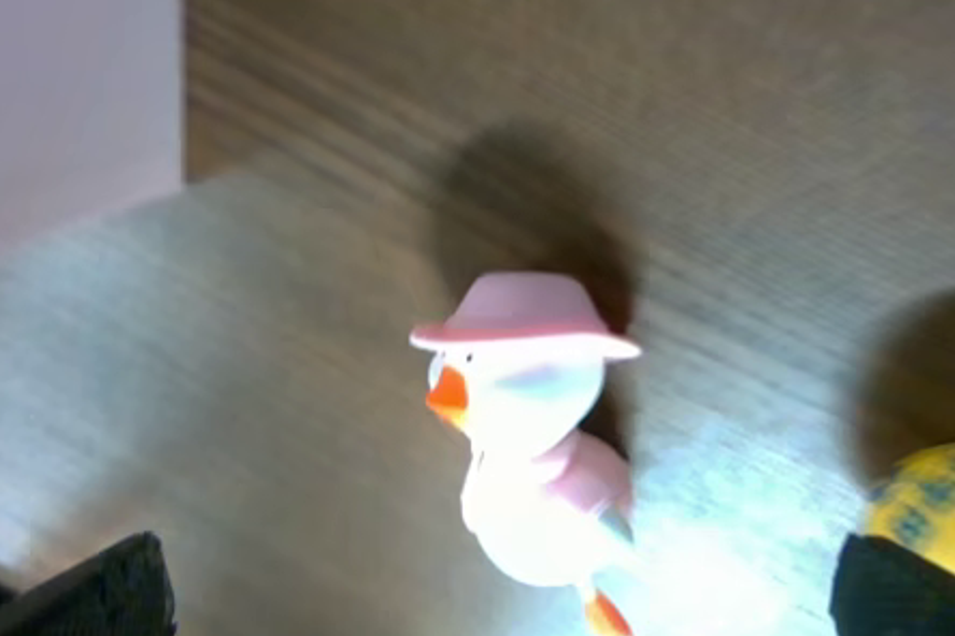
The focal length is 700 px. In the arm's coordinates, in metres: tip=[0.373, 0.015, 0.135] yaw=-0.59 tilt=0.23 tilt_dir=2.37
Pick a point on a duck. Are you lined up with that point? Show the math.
Duck: pixel (523, 349)
Spot straight below the gripper: (609, 260)
Offset right in the image ≈ -0.017 m
Offset up in the image ≈ -0.012 m
Image right, in the arm's axes = (cos(yaw), sin(yaw)) = (cos(-0.59), sin(-0.59)) = (0.831, -0.556)
Image up, in the arm's axes = (-sin(yaw), cos(yaw)) = (0.556, 0.831)
Move = offset right × image right + offset up × image up = -0.017 × (0.831, -0.556) + (-0.012) × (0.556, 0.831) = (-0.021, -0.001) m
Goal = tip + move = (0.373, 0.015) + (-0.021, -0.001) = (0.352, 0.014) m
Length of the move = √((-0.021)² + (-0.001)²) = 0.021 m
Lined up (within 0.02 m)? 0.021 ≥ 0.02, so no
